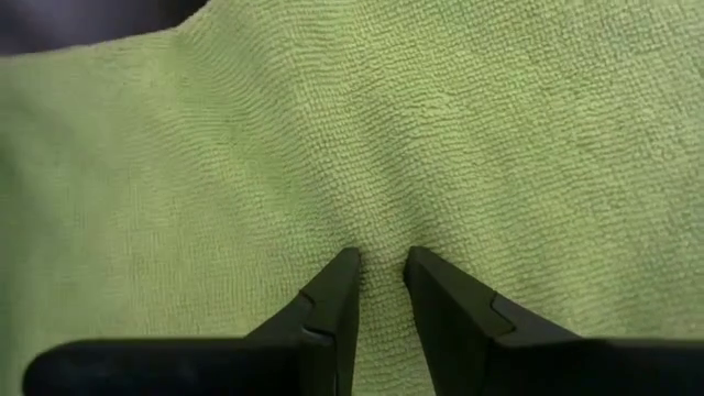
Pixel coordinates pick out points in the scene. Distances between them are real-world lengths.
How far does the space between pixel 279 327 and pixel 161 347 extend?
0.03m

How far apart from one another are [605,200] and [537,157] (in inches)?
0.85

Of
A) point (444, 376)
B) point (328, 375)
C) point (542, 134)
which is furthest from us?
point (542, 134)

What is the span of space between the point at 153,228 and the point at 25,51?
0.324 feet

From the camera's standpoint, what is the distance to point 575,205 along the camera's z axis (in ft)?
0.33

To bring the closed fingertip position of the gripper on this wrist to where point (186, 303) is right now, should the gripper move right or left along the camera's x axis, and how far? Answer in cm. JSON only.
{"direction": "left", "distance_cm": 6.7}

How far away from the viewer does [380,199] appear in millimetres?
109

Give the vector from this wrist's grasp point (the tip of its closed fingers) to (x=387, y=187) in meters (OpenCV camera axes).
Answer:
(0.000, -0.022, 0.000)

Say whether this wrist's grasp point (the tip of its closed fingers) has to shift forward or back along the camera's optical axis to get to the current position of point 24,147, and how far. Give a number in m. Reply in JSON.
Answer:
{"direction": "forward", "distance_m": 0.030}

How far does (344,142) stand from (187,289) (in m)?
0.07

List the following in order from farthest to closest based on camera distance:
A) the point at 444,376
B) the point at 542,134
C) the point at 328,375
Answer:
the point at 542,134 > the point at 444,376 > the point at 328,375

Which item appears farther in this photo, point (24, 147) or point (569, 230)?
point (24, 147)

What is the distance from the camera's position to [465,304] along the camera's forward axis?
69 mm

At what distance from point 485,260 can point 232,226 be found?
0.08m

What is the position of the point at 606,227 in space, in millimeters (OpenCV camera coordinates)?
(71, 8, 99)

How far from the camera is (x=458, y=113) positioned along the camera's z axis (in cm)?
10.8

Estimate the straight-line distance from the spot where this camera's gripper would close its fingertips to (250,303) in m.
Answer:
0.05

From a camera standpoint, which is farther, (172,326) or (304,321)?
(172,326)

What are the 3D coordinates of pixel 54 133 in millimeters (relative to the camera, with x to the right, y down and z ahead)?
(-117, -26, 138)

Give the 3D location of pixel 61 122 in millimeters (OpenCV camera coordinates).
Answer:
(-114, -30, 138)

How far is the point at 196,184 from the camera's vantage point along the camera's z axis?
0.409 ft

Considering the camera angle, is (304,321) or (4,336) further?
(4,336)

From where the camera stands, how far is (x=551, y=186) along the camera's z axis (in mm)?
102

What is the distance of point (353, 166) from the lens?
111mm

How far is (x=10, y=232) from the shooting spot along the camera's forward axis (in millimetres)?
134

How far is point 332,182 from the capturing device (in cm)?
11.1
